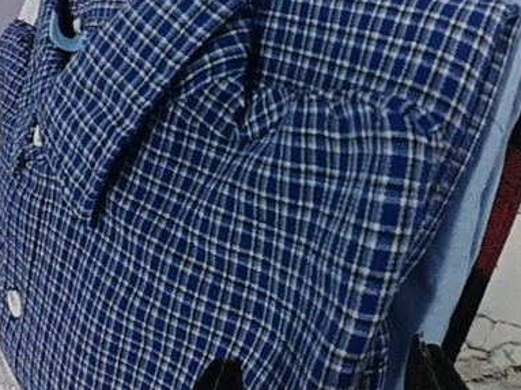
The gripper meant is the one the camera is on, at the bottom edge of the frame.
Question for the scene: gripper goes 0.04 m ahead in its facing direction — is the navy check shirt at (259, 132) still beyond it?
yes
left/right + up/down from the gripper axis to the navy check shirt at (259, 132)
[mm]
It's 14 mm left and 32 mm up.
